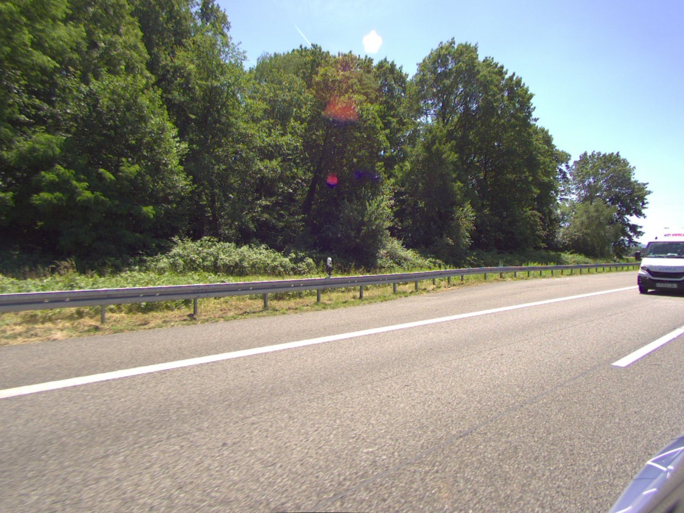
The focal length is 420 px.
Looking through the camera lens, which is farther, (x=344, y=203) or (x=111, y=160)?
(x=344, y=203)

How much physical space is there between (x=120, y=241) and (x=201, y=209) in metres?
19.7

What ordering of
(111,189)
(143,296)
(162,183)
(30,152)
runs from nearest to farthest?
(143,296) → (30,152) → (111,189) → (162,183)

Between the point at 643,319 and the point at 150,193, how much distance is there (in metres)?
23.9

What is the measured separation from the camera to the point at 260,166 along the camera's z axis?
3377 cm

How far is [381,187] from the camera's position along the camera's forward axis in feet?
133

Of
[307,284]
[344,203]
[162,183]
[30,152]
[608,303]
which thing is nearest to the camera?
[307,284]

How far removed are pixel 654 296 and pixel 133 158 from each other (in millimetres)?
25134

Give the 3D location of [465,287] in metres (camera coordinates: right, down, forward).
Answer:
(5.29, 1.27, 18.49)

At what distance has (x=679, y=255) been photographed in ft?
55.4

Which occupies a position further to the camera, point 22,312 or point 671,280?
point 671,280

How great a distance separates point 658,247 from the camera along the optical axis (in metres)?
18.7

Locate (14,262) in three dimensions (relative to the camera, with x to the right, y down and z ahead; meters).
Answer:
(-16.14, 0.28, 20.10)

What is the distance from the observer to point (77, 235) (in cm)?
2115

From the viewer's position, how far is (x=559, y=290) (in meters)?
17.3

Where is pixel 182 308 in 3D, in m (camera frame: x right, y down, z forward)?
(-4.02, 1.27, 10.55)

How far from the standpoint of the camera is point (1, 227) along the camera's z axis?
22.3 metres

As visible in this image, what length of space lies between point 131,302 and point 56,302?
2699 millimetres

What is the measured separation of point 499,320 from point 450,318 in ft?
3.37

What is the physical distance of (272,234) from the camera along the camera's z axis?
3751 cm

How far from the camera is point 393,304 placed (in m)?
12.1

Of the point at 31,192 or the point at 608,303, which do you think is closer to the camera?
the point at 608,303

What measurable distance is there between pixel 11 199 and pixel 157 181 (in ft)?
24.7
